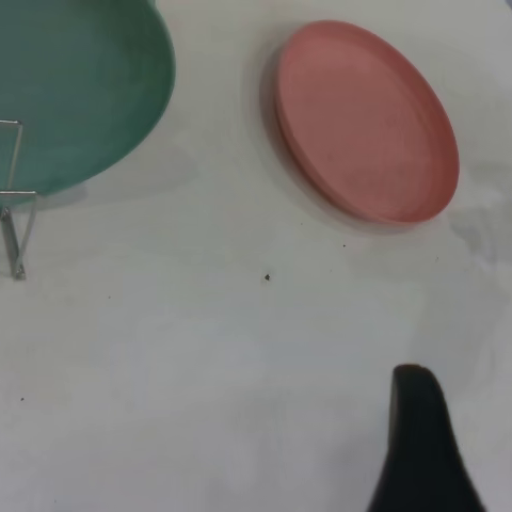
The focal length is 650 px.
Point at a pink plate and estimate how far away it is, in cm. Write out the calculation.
Position in the image: (368, 130)
Edges: (293, 36), (435, 214)
Span in pixels = √((435 - 293)² + (214 - 36)²) = 228 px
Real span ≈ 19.7 cm
Depth = focal length × real span / span in pixels = 650 × 19.7 / 228 = 56.2 cm
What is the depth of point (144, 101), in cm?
34.2
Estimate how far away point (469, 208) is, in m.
0.635
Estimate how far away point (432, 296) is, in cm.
55.6
